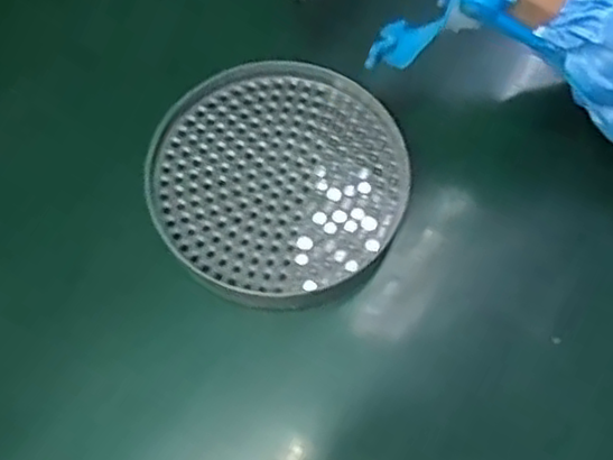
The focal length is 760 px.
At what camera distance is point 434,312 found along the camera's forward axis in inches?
12.94

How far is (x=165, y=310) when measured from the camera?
35.5cm

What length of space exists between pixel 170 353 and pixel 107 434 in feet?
0.14

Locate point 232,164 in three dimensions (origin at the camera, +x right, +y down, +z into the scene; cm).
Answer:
(-3.4, -3.0, 34.9)

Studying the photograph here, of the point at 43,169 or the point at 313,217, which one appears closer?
the point at 313,217

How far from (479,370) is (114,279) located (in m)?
0.17

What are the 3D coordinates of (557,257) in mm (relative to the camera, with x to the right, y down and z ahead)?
(115, 13, 346)

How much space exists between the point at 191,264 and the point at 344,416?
9.2cm

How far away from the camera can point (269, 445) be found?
12.30 inches

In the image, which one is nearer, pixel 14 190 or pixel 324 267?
pixel 324 267

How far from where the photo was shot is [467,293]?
13.11 inches

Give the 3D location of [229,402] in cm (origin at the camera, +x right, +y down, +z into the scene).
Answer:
(-3.3, 7.3, 32.4)

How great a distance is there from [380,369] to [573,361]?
0.08 meters

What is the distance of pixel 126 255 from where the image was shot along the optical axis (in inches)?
14.62

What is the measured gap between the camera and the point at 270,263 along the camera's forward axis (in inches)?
13.04

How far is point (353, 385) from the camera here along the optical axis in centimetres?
31.9

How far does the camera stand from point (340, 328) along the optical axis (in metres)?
0.33

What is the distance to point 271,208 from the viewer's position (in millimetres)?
342

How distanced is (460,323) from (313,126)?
0.371 ft

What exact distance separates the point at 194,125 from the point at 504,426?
0.19 m
